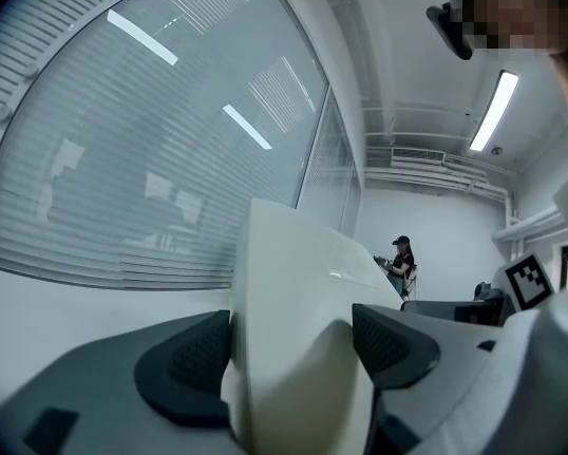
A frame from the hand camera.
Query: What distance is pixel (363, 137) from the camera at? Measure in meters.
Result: 2.25 meters
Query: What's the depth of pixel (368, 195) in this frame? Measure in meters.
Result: 2.79 meters
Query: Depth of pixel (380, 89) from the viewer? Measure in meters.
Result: 1.49 meters
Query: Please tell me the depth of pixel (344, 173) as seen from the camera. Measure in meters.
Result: 1.62 meters
